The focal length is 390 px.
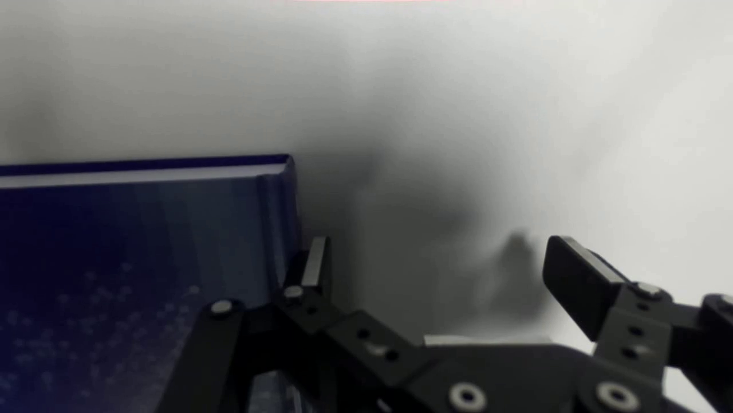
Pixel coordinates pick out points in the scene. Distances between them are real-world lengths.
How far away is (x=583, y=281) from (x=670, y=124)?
0.270 ft

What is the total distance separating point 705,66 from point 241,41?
18.2 cm

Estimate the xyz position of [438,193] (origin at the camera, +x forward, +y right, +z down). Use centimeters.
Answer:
(16.9, 3.4, -0.6)

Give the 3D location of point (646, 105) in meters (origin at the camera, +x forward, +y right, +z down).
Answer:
(0.159, 0.116, -0.041)

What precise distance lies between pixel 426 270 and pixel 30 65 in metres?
0.180

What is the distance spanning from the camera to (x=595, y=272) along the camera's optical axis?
12.9 centimetres

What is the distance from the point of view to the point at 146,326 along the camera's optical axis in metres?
0.148

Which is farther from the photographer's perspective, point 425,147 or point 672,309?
point 425,147

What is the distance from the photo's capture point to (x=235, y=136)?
16.0 cm

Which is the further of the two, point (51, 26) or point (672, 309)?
point (51, 26)

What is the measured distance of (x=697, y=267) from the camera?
0.603 feet

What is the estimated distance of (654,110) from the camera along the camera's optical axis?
0.525ft

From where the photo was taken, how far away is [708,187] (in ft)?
0.561

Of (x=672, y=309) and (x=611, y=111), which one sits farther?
(x=611, y=111)

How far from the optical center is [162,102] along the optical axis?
0.155m

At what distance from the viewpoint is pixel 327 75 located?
15.3 centimetres

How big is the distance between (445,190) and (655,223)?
9.7 cm
